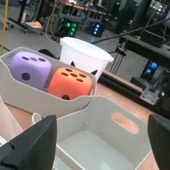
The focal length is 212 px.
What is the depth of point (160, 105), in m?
0.667
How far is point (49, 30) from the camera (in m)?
4.659
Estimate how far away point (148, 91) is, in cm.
75.7
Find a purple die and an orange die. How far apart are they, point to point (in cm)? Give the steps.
Purple die: pixel (31, 68), depth: about 41.3 cm
Orange die: pixel (70, 82), depth: about 41.6 cm
Offset in the image plane: about 8.0 cm
Depth offset = 41.6 - 41.3 = 0.3 cm
Total distance = sqrt(offset in the image plane^2 + depth offset^2) = sqrt(8.0^2 + 0.3^2) = 8.0 cm
